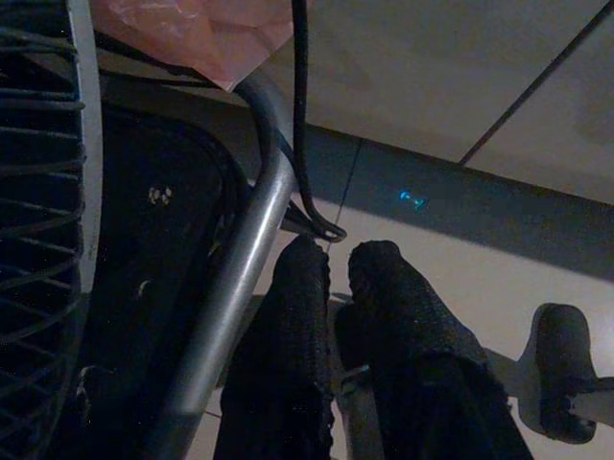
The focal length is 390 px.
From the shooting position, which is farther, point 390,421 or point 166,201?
point 166,201

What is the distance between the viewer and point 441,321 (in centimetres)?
6.5

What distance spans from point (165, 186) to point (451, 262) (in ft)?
1.565

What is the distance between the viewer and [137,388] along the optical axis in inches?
8.92

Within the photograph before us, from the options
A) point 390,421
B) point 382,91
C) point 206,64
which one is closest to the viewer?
point 390,421

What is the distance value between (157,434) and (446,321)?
0.196 metres

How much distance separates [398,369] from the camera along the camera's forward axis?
6.3cm

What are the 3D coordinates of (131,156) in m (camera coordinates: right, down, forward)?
(-0.124, -0.053, 0.264)

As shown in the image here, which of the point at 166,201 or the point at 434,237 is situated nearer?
the point at 166,201

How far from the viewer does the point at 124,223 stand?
0.252 metres

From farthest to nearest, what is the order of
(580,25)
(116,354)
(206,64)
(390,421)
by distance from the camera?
(580,25), (116,354), (206,64), (390,421)

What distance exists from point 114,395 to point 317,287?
20.8cm

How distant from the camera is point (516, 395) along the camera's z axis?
561 millimetres

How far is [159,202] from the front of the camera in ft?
0.831

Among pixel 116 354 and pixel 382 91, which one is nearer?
pixel 116 354

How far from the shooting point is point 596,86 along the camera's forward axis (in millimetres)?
331

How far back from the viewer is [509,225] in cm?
60.2

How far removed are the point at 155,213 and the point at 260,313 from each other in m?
0.205

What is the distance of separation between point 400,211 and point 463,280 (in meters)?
0.145

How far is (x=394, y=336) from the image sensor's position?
0.216ft

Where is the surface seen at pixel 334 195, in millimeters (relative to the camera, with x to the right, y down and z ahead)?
(37, -62, 636)

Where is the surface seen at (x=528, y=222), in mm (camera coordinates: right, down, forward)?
(337, -16, 599)

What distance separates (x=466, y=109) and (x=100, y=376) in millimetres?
418
